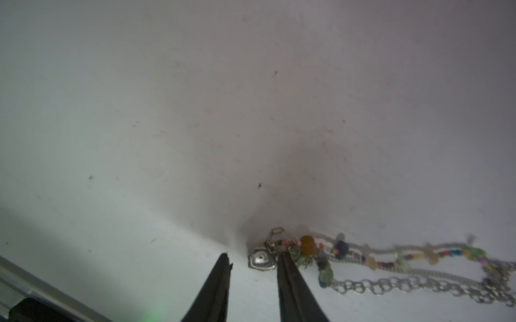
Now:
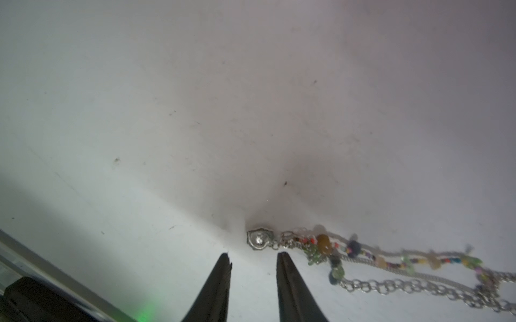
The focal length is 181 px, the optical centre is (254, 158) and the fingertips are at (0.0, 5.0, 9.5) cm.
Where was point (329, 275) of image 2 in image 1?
[318, 278]
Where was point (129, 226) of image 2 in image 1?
[113, 242]
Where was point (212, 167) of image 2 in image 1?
[183, 175]
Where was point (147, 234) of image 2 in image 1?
[131, 248]
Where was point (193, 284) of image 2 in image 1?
[184, 296]
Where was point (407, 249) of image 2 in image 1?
[400, 245]
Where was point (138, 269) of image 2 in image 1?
[128, 283]
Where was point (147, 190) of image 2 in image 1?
[124, 204]
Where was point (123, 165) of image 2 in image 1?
[97, 181]
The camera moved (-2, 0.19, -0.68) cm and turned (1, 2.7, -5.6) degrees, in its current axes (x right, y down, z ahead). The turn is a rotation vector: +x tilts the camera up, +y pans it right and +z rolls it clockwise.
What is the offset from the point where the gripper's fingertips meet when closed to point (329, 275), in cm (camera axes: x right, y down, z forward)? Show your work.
Same point in image 1: (318, 278)
Lens distortion: small
With the camera's turn undone = (318, 278) rotated by (-1, -2.7, 5.6) degrees = (297, 286)
Disparity in x = 297 - 329 = -32 px
Pixels from centre = 297 - 254 = 43 px
Depth = (focal length * move right - pixels from centre * move ahead) / disparity = (181 * (-2) - 43 * (-0.68)) / (-32) = (-362 - (-29.24)) / (-32) = -332.76 / (-32) = 10.4 cm
Right of the camera ~ 4.3 cm
Down from the camera ~ 6.3 cm
From the fingertips = (right, down, depth) - fingertips = (4.3, 6.3, 10.4) - (0.0, 5.0, 9.5) = (4.3, 1.3, 0.9) cm
Between the fingers? maybe
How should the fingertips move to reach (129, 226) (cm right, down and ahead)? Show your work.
Same point in image 1: (113, 242)
Lens distortion: small
With the camera's turn undone = (113, 242) rotated by (-1, -2.7, 5.6) degrees = (89, 234)
Disparity in x = 89 - 129 = -40 px
Pixels from centre = 89 - 254 = -165 px
Depth = (focal length * move right - pixels from centre * move ahead) / disparity = (181 * (-2) - (-165) * (-0.68)) / (-40) = (-362 - 112.2) / (-40) = -474.2 / (-40) = 11.9 cm
Right of the camera ~ -8.3 cm
Down from the camera ~ 4.1 cm
From the fingertips = (right, down, depth) - fingertips = (-8.3, 4.1, 11.9) - (0.0, 5.0, 9.5) = (-8.3, -0.9, 2.4) cm
Between the fingers? no
